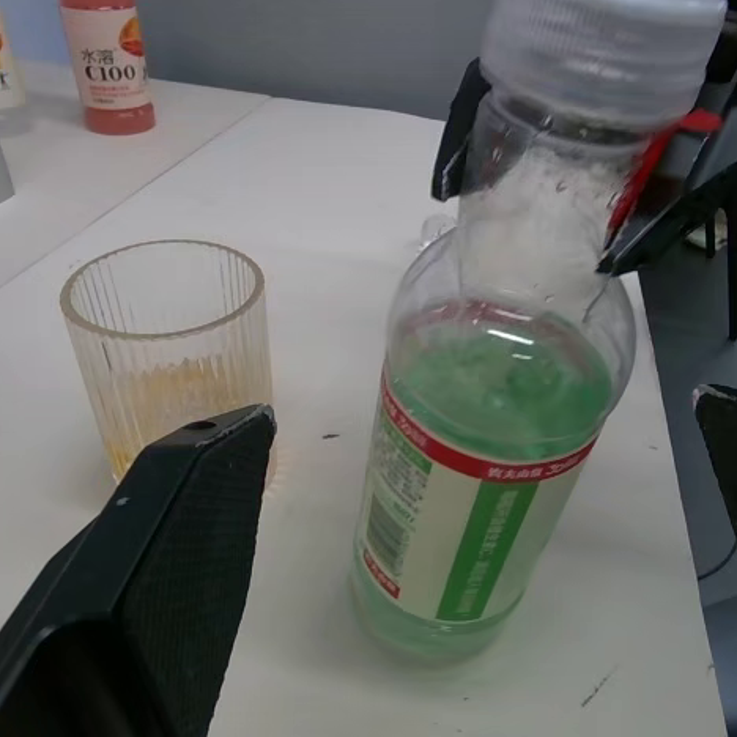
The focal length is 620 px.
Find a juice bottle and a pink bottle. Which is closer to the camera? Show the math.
Juice bottle: pixel (484, 471), depth ≈ 15.7 cm
Pink bottle: pixel (104, 51), depth ≈ 52.8 cm
Compare the depths: 15.7 < 52.8
Closer: juice bottle
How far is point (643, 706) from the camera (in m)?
0.20
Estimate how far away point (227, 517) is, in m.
0.08
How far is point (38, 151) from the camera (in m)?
0.52
